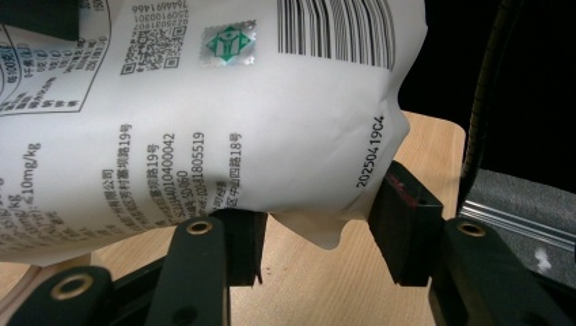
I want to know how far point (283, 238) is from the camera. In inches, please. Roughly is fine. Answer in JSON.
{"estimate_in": 8}

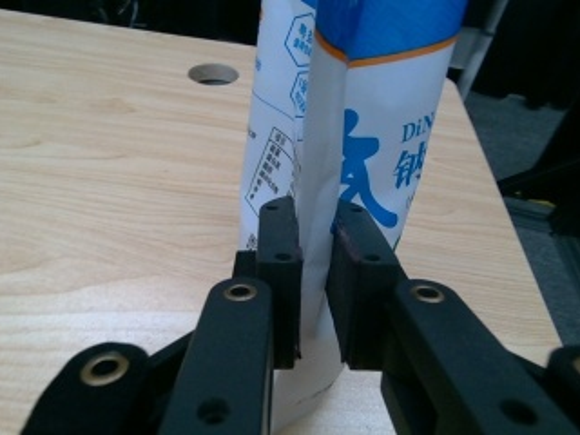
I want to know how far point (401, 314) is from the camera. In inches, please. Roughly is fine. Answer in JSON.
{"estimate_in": 3}

